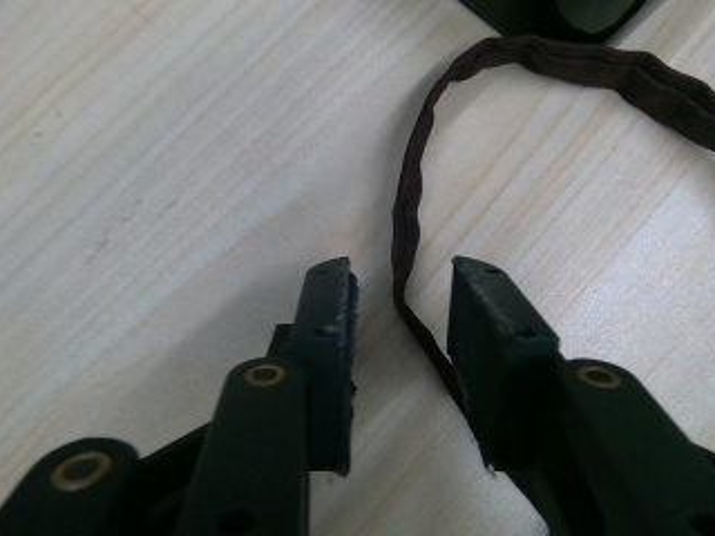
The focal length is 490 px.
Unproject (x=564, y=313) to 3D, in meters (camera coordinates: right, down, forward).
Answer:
(0.052, 0.011, 0.120)

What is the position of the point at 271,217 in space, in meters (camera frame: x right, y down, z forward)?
(-0.022, -0.013, 0.122)

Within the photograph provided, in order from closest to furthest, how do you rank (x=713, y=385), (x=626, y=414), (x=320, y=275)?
(x=626, y=414)
(x=320, y=275)
(x=713, y=385)

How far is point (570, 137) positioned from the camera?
4.89 inches

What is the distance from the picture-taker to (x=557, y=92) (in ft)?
0.411

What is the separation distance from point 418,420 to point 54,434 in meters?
0.089

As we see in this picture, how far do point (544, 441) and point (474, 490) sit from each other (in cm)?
5.1

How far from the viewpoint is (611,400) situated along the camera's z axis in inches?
2.50

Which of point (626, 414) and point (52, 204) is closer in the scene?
point (626, 414)

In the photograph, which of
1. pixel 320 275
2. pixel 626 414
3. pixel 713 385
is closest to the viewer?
pixel 626 414

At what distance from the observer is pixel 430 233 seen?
122 mm

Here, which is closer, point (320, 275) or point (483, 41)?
point (320, 275)

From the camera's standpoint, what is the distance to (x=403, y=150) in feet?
0.407

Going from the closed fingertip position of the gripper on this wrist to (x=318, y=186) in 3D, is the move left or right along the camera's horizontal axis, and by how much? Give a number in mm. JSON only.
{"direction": "left", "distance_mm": 20}

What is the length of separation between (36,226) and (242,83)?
0.208 feet

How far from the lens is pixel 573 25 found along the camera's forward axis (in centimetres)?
11.2

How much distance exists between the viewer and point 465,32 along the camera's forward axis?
0.127m

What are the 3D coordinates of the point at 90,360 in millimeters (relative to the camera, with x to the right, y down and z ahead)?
(-66, 23, 119)

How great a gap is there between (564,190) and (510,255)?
2.2 cm

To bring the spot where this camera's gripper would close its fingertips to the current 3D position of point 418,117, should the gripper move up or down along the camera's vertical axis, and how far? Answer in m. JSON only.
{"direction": "up", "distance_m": 0.046}

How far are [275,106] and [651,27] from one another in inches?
3.99

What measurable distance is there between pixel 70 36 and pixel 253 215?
0.069m

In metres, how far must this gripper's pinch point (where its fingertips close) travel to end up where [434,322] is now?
0.013

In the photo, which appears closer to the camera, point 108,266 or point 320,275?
point 320,275

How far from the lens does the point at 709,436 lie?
0.117 m

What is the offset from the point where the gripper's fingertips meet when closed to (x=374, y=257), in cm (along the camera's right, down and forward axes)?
(-0.6, -1.0, 0.8)

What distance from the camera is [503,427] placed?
0.075 m
